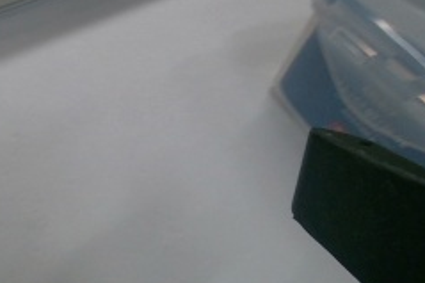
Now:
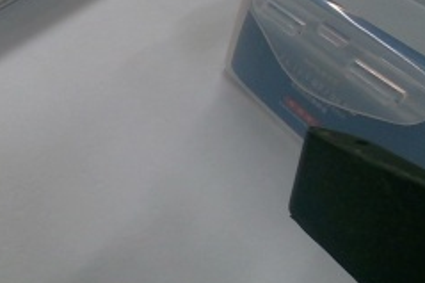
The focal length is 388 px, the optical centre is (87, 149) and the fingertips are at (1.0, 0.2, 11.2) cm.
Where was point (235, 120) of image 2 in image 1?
[277, 136]
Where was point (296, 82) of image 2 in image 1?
[350, 109]
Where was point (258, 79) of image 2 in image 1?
[306, 101]
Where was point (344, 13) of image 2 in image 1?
[418, 51]
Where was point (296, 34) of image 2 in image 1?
[361, 64]
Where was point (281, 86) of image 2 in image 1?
[330, 110]
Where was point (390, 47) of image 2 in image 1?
out of view
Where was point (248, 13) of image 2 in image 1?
[311, 37]
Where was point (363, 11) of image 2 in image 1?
out of view
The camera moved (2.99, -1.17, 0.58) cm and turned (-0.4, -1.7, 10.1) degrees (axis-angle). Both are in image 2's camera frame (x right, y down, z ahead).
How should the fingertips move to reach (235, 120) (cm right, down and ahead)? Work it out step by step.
In image 1: (277, 136)
Lens distortion: small
With the camera's turn undone = (277, 136) rotated by (0.4, 1.7, -10.1) degrees = (286, 98)
Parallax in x = 286 − 235 = 51 px
Pixels from centre = 286 − 87 = 199 px
Depth = (focal length × move right − pixels from centre × move ahead) ÷ parallax = (388 × 2.99 − 199 × 0.58) ÷ 51 = (1160.12 − 115.42) ÷ 51 = 1044.7 ÷ 51 = 20.5 cm
Right of the camera = (x − centre x) × depth ÷ focal length = (235 − 87) × 20.5 ÷ 388 = 7.8 cm
Down from the camera = (y − centre y) × depth ÷ focal length = (120 − 149) × 20.5 ÷ 388 = -1.5 cm
From the fingertips = (right, down, depth) − fingertips = (7.8, -1.5, 20.5) − (1.0, 0.2, 11.2) = (6.8, -1.7, 9.3) cm
Is that point where the fingertips would close? no
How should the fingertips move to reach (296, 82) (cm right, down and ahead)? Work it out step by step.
In image 1: (350, 109)
Lens distortion: small
With the camera's turn undone = (350, 109) rotated by (0.4, 1.7, -10.1) degrees = (356, 58)
Parallax in x = 356 − 296 = 60 px
Pixels from centre = 356 − 87 = 269 px
Depth = (focal length × move right − pixels from centre × move ahead) ÷ parallax = (388 × 2.99 − 269 × 0.58) ÷ 60 = (1160.12 − 156.02) ÷ 60 = 1004.1 ÷ 60 = 16.7 cm
Right of the camera = (x − centre x) × depth ÷ focal length = (296 − 87) × 16.7 ÷ 388 = 9.0 cm
Down from the camera = (y − centre y) × depth ÷ focal length = (82 − 149) × 16.7 ÷ 388 = -2.9 cm
From the fingertips = (right, down, depth) − fingertips = (9.0, -2.9, 16.7) − (1.0, 0.2, 11.2) = (8.0, -3.1, 5.5) cm
Is that point where the fingertips would close? no
